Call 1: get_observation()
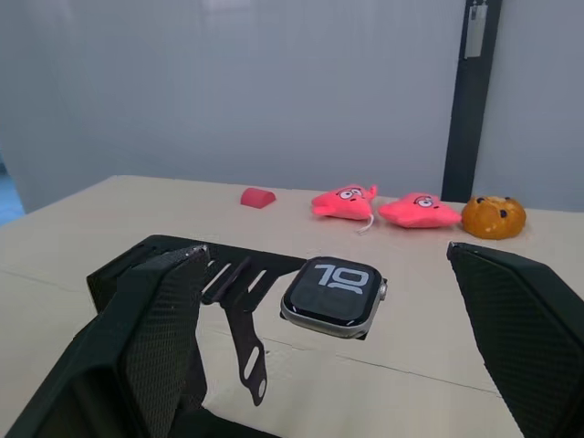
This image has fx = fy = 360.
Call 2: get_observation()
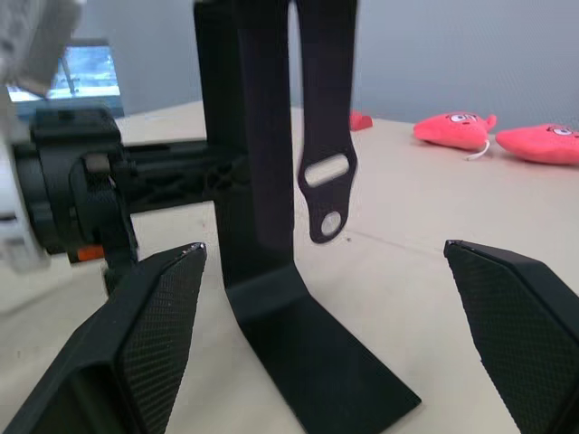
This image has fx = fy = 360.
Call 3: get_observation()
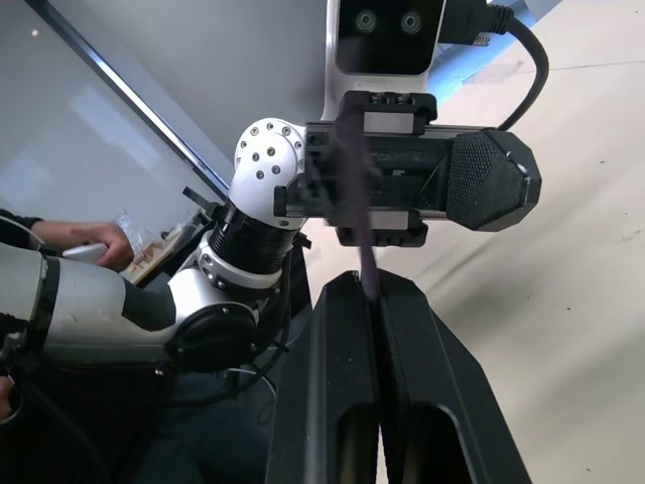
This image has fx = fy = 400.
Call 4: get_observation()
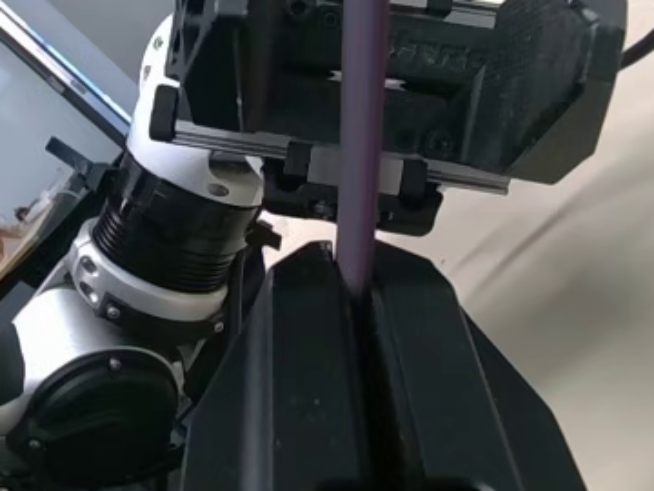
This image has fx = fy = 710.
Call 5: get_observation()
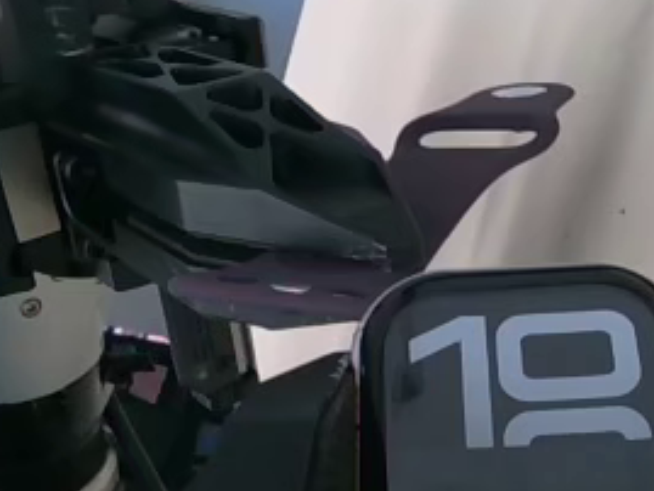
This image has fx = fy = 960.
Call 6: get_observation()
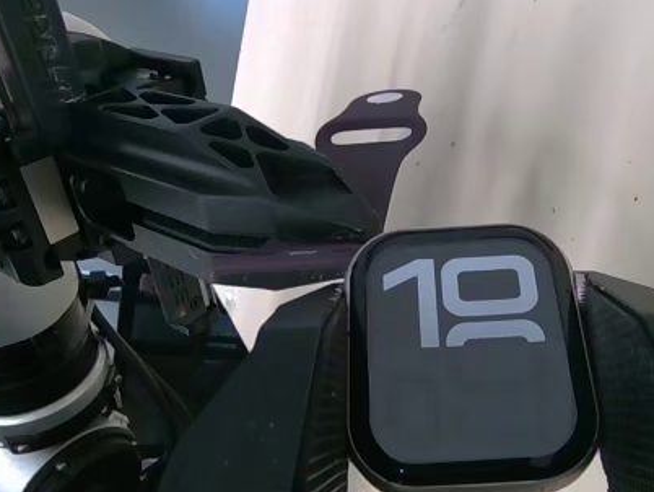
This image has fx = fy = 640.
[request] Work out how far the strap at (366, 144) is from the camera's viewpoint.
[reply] 6.4 inches
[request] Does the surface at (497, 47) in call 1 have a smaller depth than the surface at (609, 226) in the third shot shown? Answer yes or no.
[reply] no
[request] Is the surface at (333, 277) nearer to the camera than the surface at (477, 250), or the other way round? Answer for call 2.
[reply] the surface at (477, 250)
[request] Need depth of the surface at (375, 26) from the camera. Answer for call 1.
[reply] 26.5 inches
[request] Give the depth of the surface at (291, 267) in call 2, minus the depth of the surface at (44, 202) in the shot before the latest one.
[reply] 3.4 inches
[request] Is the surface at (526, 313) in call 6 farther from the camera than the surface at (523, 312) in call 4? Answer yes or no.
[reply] no
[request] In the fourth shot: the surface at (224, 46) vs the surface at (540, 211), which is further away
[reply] the surface at (540, 211)
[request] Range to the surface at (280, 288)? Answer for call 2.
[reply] 9.3 inches
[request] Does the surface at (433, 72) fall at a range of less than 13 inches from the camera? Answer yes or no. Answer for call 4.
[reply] yes
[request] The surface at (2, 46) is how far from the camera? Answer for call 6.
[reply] 4.8 inches
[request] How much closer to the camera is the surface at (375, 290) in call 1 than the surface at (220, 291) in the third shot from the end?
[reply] 6.1 inches
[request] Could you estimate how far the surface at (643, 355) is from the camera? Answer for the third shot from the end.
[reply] 9.2 inches
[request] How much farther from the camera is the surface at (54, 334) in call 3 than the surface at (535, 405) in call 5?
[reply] 5.4 inches
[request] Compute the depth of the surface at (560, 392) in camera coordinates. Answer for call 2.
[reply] 2.4 inches
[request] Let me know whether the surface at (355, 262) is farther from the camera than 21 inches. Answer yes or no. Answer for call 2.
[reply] no
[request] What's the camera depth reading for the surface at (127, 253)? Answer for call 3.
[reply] 25.5 inches
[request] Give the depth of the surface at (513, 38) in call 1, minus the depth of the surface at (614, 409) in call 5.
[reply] 21.1 inches
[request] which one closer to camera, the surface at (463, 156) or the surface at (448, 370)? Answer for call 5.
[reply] the surface at (448, 370)
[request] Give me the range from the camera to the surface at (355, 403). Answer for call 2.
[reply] 6.7 inches
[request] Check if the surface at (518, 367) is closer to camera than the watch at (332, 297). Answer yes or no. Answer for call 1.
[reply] yes
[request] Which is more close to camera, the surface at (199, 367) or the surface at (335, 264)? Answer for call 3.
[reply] the surface at (199, 367)
